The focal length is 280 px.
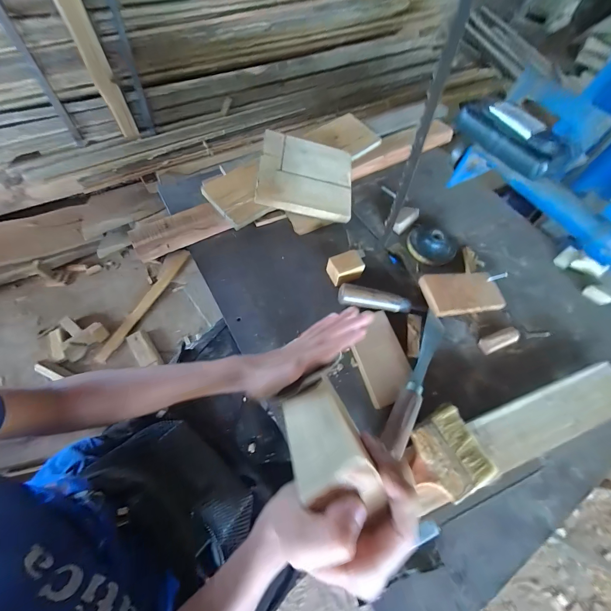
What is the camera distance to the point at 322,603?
85.8cm

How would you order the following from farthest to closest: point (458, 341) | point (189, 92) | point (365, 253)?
point (189, 92) > point (365, 253) > point (458, 341)

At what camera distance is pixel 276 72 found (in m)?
1.299

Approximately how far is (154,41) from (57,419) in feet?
4.928

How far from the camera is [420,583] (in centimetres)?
31.5

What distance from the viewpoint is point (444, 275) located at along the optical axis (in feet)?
1.615

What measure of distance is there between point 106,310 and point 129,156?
2.210 feet

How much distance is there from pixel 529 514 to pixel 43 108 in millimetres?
1837

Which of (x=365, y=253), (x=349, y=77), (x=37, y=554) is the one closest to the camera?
(x=37, y=554)

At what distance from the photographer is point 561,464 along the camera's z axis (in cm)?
38.5

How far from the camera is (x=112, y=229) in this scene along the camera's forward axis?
1302mm

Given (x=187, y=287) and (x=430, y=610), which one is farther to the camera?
(x=187, y=287)

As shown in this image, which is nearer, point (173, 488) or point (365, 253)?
point (173, 488)

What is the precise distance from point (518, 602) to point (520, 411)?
3.385 ft

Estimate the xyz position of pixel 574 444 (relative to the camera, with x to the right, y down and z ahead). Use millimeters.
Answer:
(371, 191, 391)

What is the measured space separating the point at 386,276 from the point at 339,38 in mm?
1387

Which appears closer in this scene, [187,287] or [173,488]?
[173,488]

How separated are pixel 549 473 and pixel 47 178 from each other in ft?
5.644

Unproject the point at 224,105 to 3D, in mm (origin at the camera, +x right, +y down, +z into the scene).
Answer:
(-369, -915, 1300)

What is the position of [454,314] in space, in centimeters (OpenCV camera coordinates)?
(25.0, 1.6, 47.6)

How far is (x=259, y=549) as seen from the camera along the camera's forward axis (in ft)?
0.645

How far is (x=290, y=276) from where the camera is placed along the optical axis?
494 mm

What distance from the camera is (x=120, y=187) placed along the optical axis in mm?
1553
